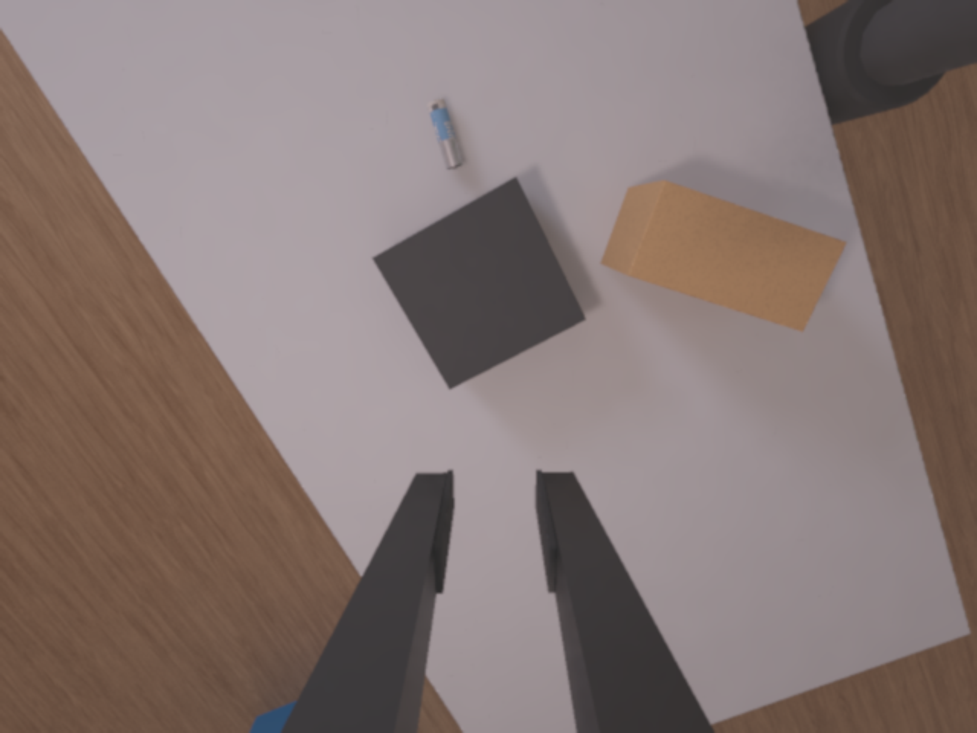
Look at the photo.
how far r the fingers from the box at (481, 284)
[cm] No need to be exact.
30

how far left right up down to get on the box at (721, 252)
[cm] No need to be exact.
right by 16 / up by 4

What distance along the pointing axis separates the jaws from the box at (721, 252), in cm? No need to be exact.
25

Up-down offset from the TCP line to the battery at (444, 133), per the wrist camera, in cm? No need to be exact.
up by 13

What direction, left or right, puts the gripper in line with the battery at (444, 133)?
left

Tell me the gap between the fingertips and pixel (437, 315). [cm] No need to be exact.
30

